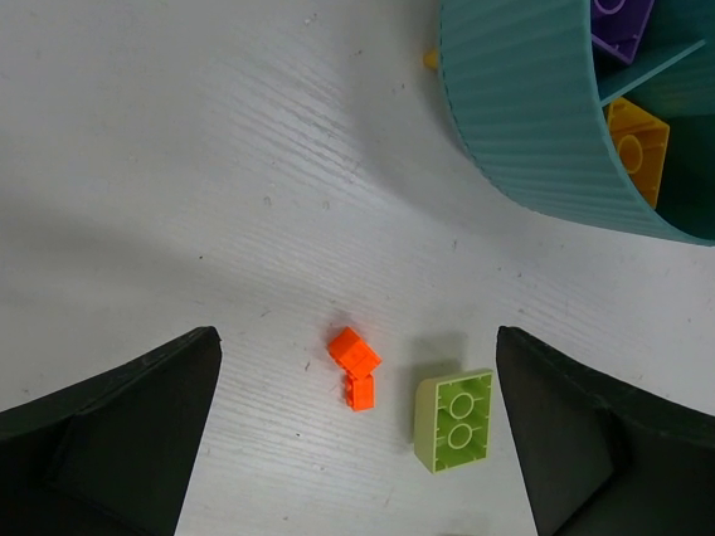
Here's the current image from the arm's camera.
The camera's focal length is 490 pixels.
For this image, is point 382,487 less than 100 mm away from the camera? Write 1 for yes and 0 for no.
0
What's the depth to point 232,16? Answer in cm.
17.7
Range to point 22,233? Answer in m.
0.167
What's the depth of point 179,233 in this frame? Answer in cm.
18.6
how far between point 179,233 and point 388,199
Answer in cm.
8.6
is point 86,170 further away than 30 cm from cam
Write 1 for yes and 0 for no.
0
